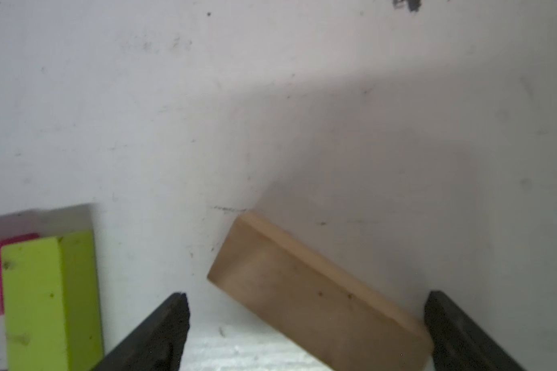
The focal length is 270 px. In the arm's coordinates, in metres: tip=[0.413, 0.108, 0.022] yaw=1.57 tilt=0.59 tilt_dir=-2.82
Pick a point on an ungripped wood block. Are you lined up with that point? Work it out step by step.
Ungripped wood block: pixel (319, 307)
Going straight down, the gripper lands at: (307, 307)
Gap right in the picture ≈ 0.005 m
Gap up in the picture ≈ 0.002 m
Picture right, in the arm's axes = (cos(yaw), sin(yaw)) = (cos(1.57), sin(1.57)) = (0.001, 1.000)
Picture up, in the arm's axes = (-sin(yaw), cos(yaw)) = (-1.000, 0.001)
Move = gap right * picture right + gap up * picture up = 0.005 * (0.001, 1.000) + 0.002 * (-1.000, 0.001) = (-0.002, 0.005) m
New position = tip + move = (0.413, 0.108) + (-0.002, 0.005) = (0.411, 0.113) m
Distance to move = sqrt((-0.002)^2 + 0.005^2) = 0.005 m
Lined up (within 0.02 m)? 0.005 < 0.02, so yes
